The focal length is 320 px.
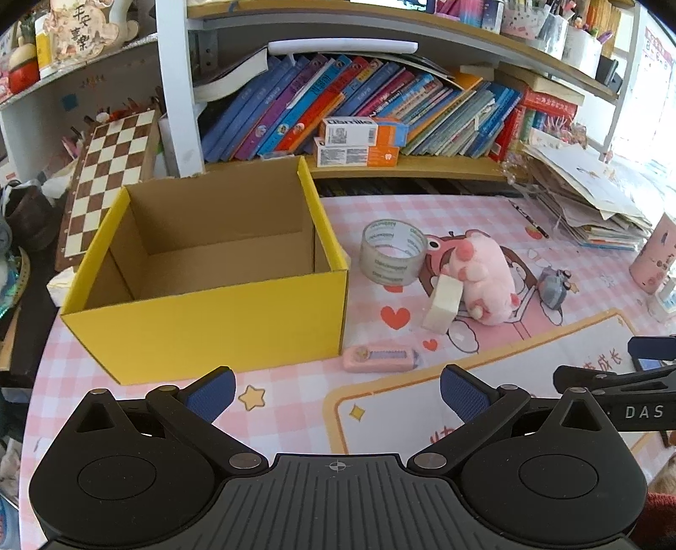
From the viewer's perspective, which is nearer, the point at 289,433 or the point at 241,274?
the point at 289,433

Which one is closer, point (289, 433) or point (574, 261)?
point (289, 433)

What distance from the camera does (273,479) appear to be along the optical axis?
5.4 centimetres

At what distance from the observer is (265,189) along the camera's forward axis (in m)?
0.380

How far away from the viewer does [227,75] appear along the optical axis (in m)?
0.371

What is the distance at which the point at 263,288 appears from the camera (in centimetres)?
21.7

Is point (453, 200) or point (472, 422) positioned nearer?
point (472, 422)

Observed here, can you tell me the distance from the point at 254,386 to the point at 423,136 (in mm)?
542

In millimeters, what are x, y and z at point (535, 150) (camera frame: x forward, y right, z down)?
(469, 372, -268)

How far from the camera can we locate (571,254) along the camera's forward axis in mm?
469

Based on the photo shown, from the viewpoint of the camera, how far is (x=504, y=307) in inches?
12.40

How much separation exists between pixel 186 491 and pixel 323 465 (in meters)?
0.029

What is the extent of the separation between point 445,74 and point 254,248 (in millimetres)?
510

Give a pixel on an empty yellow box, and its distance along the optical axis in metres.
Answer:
[211, 322], 0.227 metres

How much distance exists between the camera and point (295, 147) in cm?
51.1

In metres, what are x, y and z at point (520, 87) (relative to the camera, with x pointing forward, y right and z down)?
(0.517, 0.414, -0.465)

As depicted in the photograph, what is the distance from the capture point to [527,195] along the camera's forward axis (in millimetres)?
564

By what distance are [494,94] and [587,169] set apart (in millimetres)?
268
